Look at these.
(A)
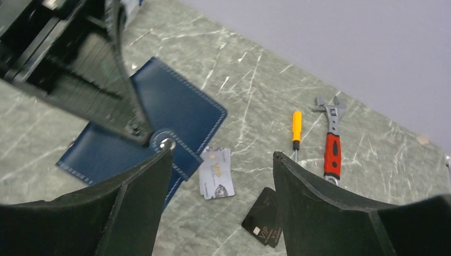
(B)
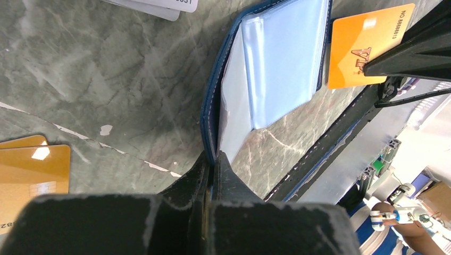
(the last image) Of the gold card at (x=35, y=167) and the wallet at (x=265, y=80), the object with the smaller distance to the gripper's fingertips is the wallet.
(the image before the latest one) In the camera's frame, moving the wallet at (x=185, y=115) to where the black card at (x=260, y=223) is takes 8.9 centimeters right, 17.5 centimeters down and 21.1 centimeters forward.
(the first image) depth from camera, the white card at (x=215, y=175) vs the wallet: farther
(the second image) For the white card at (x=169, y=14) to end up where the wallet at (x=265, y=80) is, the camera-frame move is 5.5 centimeters right, 2.0 centimeters down and 5.7 centimeters forward.
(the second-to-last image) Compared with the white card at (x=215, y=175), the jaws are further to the right in the image.
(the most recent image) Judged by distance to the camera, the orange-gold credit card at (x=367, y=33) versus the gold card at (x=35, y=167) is farther.
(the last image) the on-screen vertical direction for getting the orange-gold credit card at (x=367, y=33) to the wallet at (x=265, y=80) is down
